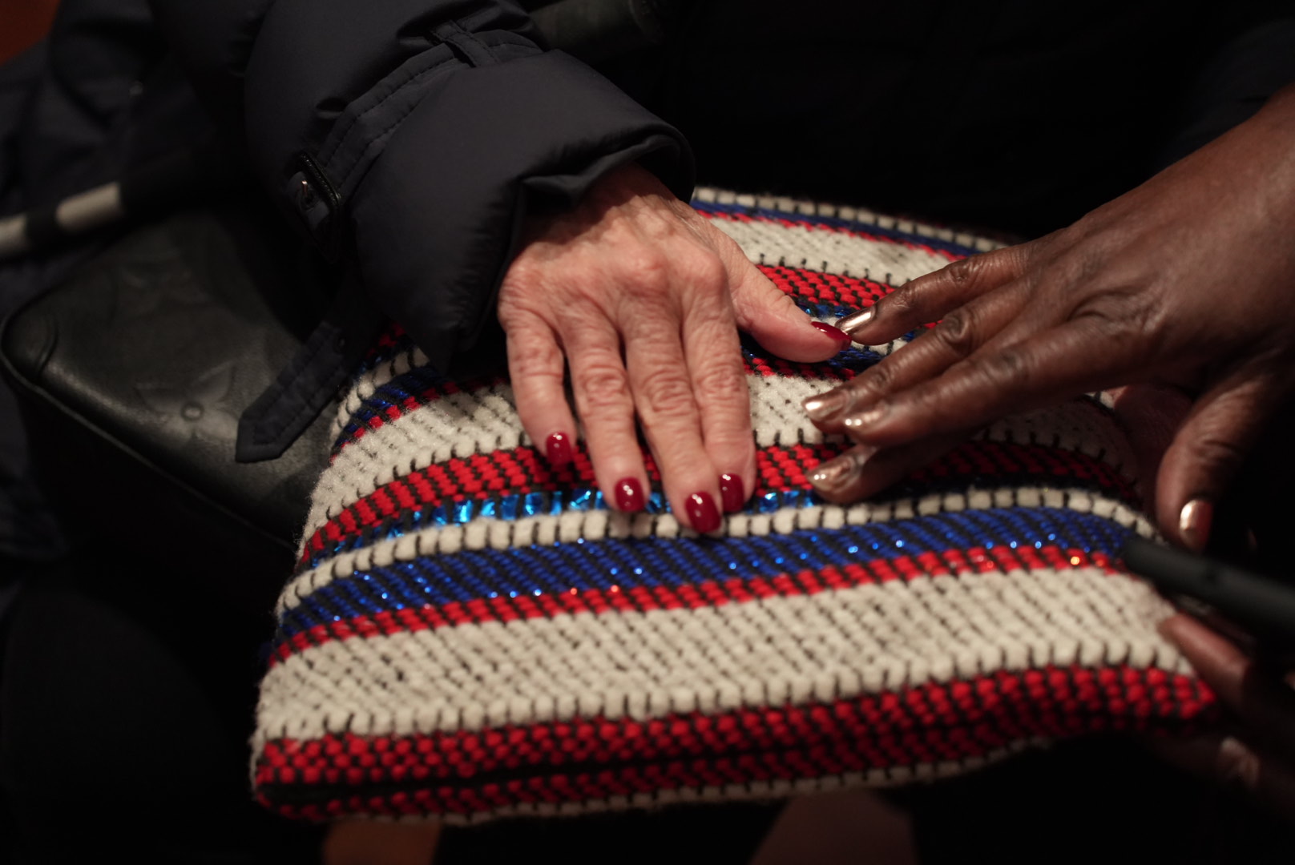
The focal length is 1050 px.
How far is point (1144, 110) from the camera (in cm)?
58.0
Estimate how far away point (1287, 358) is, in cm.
40.8
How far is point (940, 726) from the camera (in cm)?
40.2
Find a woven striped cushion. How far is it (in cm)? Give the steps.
Pixel: (681, 625)
Opposite edges: (273, 644), (1147, 533)
Span in the image = √((1147 − 273)² + (644 − 533)²) = 881 px
True span ≈ 34.0 cm
Depth = focal length × true span ÷ span in the image = 1050 × 34.0 ÷ 881 = 40.5 cm
